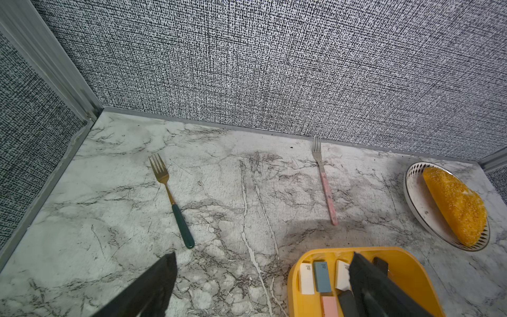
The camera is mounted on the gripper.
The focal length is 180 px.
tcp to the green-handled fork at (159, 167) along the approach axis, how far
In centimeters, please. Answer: Something like 25.6 cm.
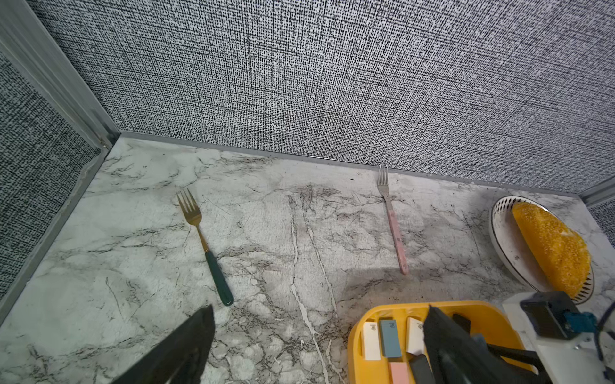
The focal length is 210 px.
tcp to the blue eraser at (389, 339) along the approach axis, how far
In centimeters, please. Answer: Something like 12.2 cm.
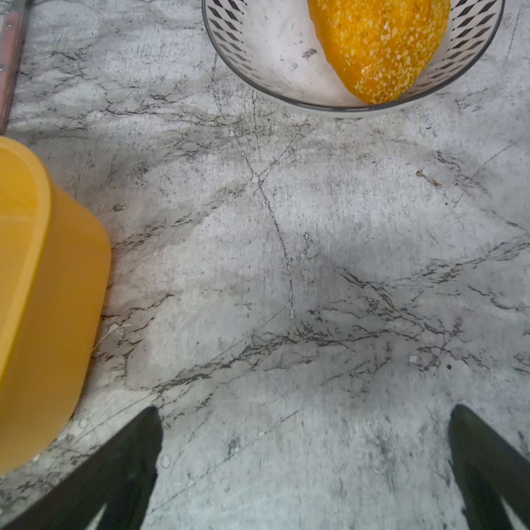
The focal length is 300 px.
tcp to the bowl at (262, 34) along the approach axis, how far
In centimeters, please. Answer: Something like 22.8 cm.
